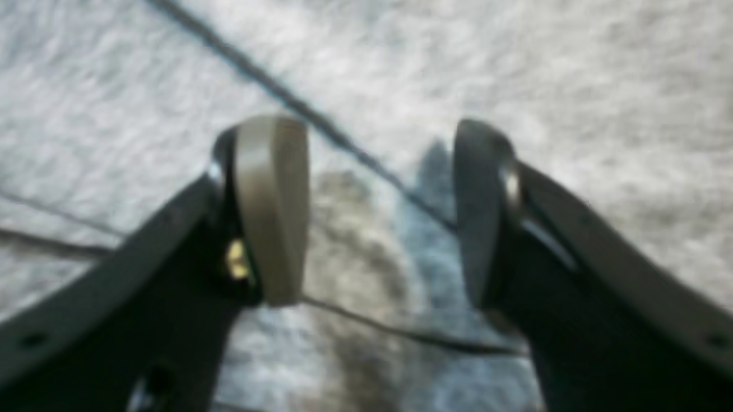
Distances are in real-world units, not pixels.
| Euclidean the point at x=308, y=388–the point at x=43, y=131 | 10.4 cm. |
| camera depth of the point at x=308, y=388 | 11.3 cm. |
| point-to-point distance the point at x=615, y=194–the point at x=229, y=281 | 10.0 cm. |
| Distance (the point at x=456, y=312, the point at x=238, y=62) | 9.1 cm. |
